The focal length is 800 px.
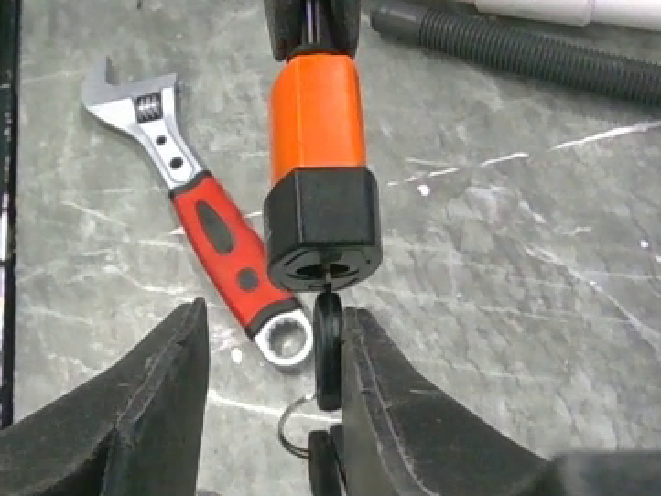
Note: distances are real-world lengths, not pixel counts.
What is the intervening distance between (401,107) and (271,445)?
215mm

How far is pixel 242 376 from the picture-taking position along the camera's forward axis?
0.435m

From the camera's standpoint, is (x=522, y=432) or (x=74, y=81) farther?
(x=74, y=81)

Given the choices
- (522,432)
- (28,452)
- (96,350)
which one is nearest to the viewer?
(28,452)

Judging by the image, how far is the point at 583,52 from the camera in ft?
1.491

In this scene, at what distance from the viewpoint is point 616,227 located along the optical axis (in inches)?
17.13

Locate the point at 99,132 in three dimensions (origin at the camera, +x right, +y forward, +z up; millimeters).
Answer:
(-153, 520, 77)

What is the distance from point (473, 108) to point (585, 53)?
0.228 ft

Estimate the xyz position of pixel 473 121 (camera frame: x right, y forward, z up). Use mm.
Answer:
(85, 475, 75)

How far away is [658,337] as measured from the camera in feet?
1.341

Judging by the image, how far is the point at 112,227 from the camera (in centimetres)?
48.8

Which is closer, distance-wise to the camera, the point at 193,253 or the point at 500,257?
the point at 500,257

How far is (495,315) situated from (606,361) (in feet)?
0.195

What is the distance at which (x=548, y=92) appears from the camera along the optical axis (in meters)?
0.475

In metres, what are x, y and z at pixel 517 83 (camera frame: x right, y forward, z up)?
(0.112, 0.481, 0.100)

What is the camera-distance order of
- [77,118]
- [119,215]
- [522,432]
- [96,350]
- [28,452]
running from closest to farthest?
[28,452] → [522,432] → [96,350] → [119,215] → [77,118]

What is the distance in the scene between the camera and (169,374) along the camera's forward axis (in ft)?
0.350

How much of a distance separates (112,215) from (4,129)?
0.369 feet

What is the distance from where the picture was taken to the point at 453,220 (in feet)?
1.484

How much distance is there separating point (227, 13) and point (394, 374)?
0.472 m

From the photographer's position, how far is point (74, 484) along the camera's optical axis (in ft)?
0.227

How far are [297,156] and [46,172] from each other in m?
0.399

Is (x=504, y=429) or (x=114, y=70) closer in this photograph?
(x=504, y=429)
